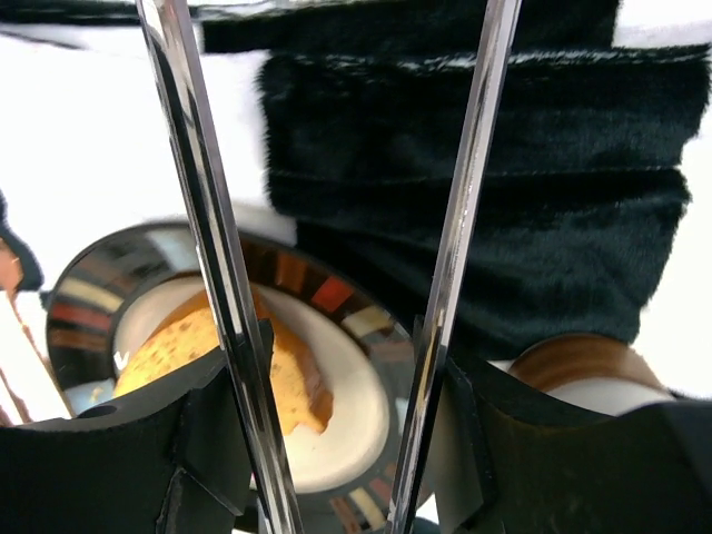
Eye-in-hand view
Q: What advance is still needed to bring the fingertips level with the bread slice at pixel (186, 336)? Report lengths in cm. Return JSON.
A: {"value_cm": 2.4}
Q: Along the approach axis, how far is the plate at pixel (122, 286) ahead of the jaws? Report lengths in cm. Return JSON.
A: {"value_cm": 5.0}
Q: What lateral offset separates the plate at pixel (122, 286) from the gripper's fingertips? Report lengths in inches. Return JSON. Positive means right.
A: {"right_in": -4.3}
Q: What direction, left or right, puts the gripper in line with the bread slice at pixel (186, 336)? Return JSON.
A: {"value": "left"}
